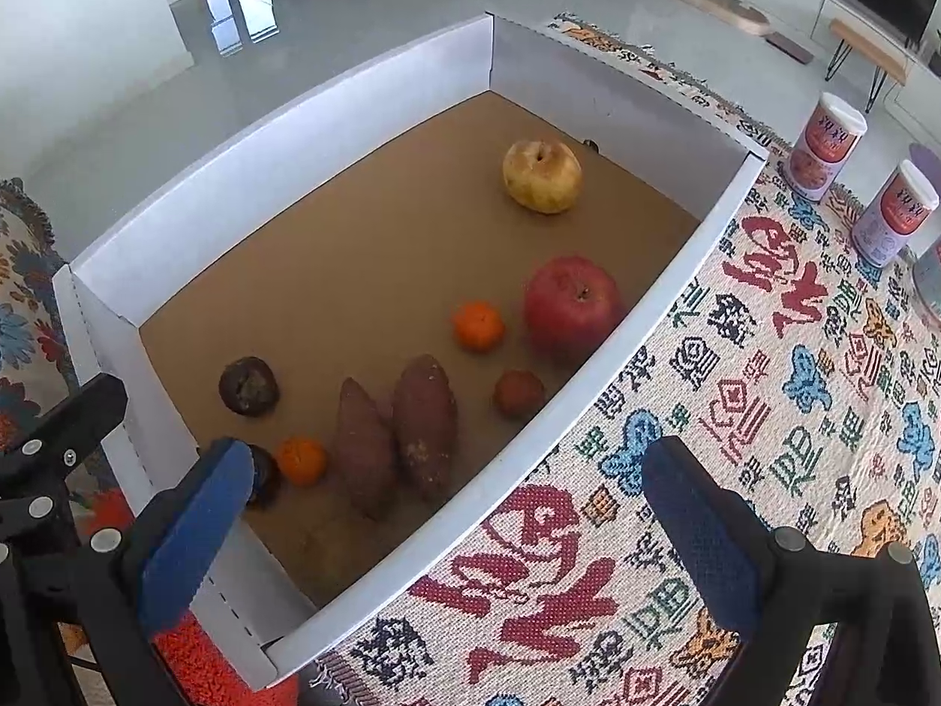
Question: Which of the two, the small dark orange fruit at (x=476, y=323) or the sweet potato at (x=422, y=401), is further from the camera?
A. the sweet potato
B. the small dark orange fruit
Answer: B. the small dark orange fruit

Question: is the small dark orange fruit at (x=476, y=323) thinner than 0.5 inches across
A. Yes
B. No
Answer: B. No

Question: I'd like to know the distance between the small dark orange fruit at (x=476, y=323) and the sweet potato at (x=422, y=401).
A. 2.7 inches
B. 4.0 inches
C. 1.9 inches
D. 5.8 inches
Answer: A. 2.7 inches

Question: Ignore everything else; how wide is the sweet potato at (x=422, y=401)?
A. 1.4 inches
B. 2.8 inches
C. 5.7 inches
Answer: A. 1.4 inches

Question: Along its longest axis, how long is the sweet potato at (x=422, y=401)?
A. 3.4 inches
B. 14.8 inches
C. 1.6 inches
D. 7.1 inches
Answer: A. 3.4 inches

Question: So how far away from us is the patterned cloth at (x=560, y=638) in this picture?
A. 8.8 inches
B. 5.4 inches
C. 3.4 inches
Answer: A. 8.8 inches

